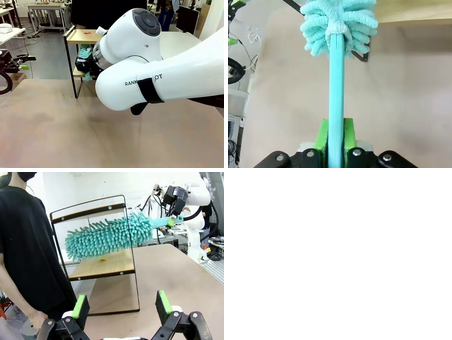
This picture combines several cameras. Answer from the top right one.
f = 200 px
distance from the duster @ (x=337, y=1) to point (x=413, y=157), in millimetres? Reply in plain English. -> Going straight from the duster @ (x=337, y=1) to point (x=413, y=157) covers 333 millimetres.
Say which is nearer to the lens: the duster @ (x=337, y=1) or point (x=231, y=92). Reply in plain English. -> Between the duster @ (x=337, y=1) and point (x=231, y=92), the lens is nearest to the duster @ (x=337, y=1).
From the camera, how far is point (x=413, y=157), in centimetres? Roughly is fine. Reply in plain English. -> The camera is separated from point (x=413, y=157) by 35 centimetres.
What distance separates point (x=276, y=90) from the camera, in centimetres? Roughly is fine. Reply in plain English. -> Point (x=276, y=90) is at a depth of 57 centimetres.
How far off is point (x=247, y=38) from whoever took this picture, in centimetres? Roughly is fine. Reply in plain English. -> From the viewpoint of this photo, point (x=247, y=38) is 217 centimetres away.
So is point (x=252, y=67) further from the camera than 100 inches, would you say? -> No.
